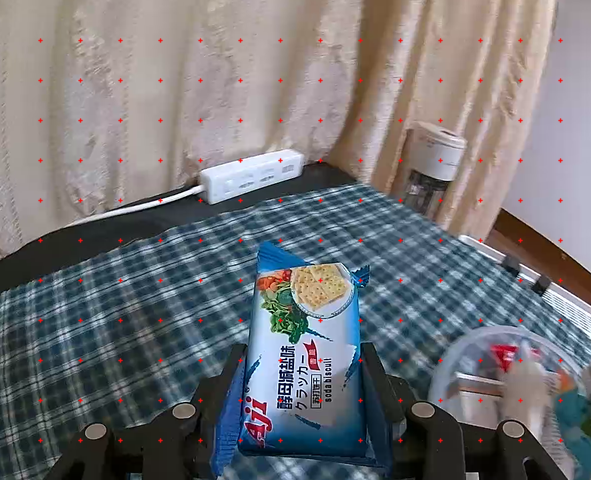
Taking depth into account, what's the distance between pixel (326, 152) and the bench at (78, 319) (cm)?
Best guess: 50.8 cm.
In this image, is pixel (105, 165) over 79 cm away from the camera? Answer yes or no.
No
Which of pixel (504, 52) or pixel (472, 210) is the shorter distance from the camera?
Pixel (504, 52) is the nearer one.
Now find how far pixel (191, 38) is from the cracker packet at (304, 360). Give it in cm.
About 38.3 cm apart.
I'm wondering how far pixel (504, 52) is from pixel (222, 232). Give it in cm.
Around 90.8 cm.
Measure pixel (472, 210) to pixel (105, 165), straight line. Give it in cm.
My estimate is 118.1 cm.
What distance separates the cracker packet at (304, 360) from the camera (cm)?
Somewhere near 10.7 cm.
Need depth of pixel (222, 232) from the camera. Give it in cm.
Approximately 38.0 cm.
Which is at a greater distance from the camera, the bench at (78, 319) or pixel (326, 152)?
Farther: pixel (326, 152)
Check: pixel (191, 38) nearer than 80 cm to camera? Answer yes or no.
Yes
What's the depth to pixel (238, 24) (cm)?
The depth is 33.4 cm.
